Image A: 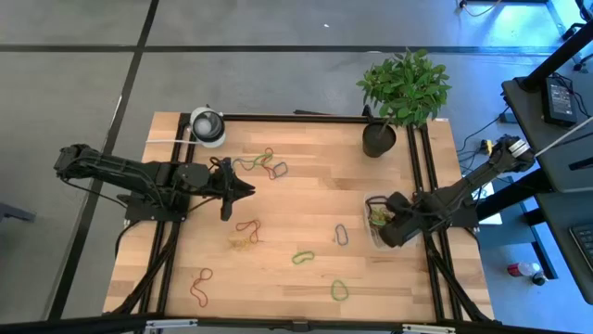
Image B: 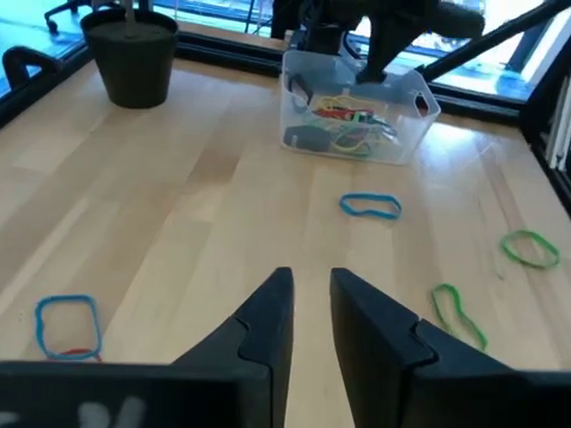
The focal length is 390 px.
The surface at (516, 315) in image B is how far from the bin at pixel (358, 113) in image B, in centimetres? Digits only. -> 30
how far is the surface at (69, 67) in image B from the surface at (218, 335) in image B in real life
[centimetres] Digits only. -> 63
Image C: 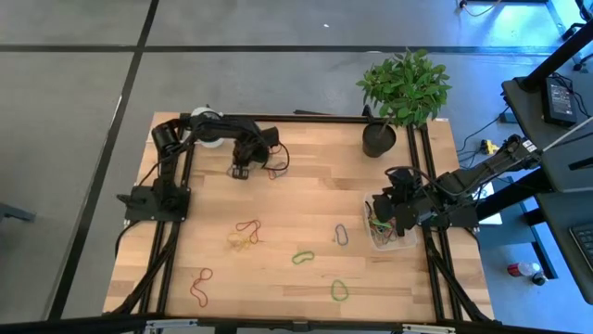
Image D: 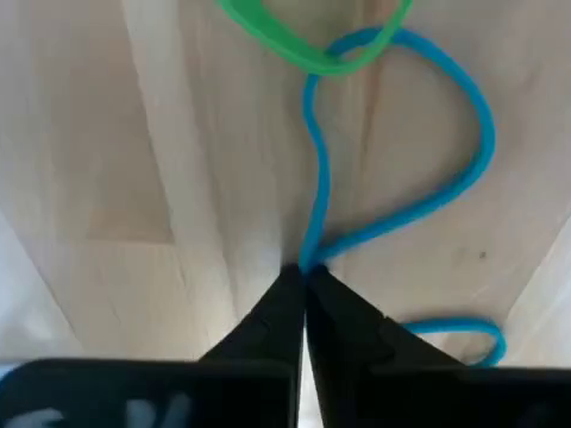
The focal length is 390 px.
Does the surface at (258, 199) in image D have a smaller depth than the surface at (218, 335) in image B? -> nope
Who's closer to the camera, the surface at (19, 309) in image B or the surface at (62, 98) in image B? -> surface at (19, 309) in image B
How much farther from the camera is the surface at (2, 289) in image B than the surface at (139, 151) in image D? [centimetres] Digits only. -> 22
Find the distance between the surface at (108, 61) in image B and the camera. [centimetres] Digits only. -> 47
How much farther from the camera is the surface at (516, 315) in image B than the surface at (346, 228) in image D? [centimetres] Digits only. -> 28
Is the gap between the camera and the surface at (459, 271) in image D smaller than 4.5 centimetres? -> nope
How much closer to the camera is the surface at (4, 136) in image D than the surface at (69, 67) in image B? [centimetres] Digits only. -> 47
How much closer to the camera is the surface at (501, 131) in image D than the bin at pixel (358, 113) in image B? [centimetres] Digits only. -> 44
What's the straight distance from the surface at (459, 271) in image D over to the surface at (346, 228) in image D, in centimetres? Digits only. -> 3
